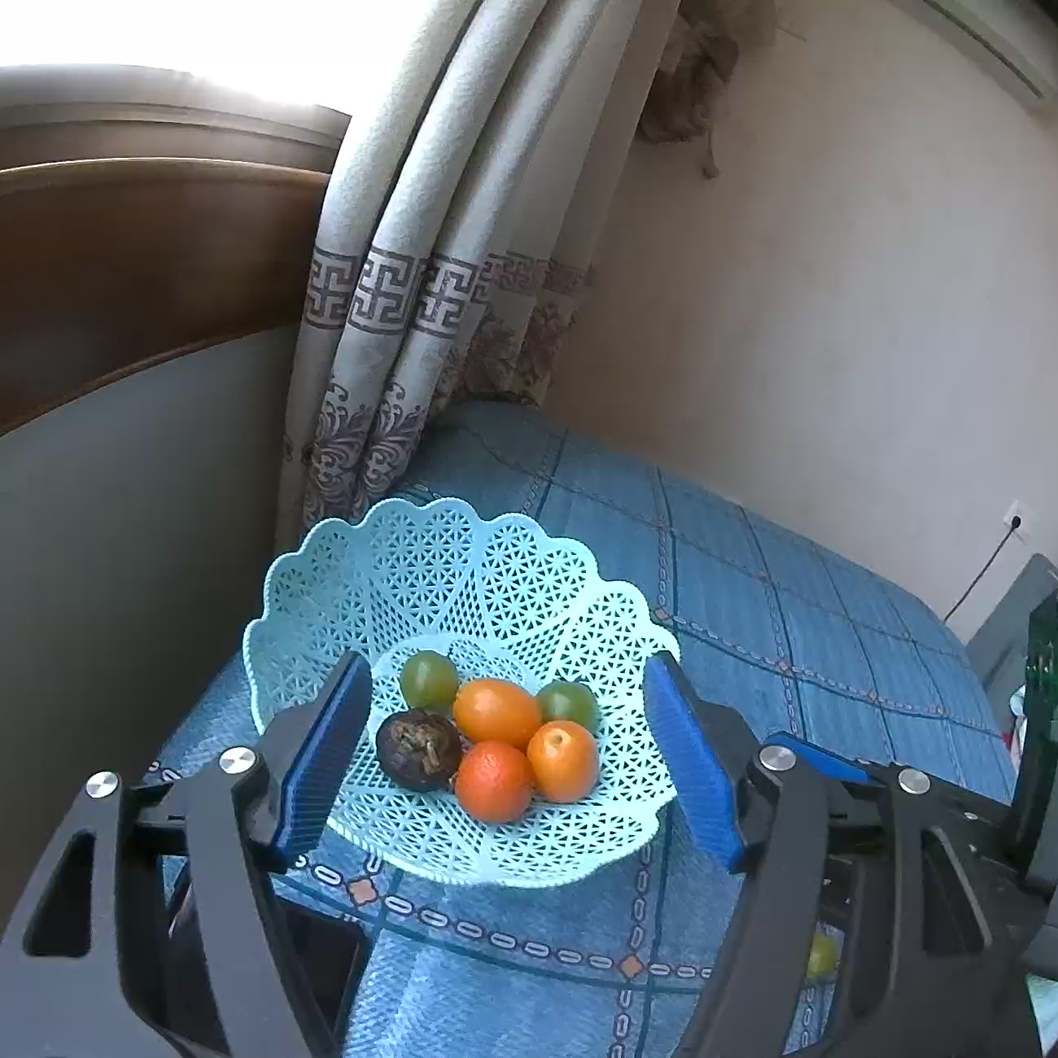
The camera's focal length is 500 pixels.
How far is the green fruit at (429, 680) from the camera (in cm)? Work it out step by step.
Real size ≈ 2.9 cm
Endpoints: (399, 675), (458, 686)
Size in pixels = √((458 - 399)² + (686 - 675)²) = 60 px
Distance = focal length · real size / size in pixels = 500 · 2.9 / 60 = 24.2 cm
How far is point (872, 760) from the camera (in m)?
0.30
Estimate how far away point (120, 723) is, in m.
0.27
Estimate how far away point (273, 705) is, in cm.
17.7
